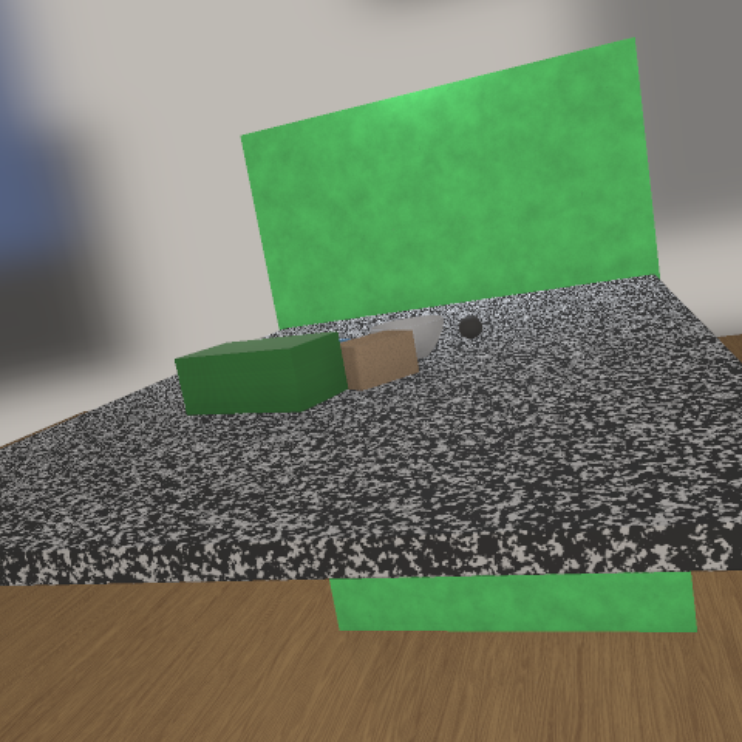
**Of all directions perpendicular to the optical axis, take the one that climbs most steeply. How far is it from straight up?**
10°.

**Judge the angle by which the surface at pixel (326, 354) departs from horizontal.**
90°.

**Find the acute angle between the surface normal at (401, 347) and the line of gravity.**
90°.

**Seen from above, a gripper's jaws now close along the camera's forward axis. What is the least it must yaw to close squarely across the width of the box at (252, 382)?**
31°.

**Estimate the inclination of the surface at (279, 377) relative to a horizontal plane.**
90°.

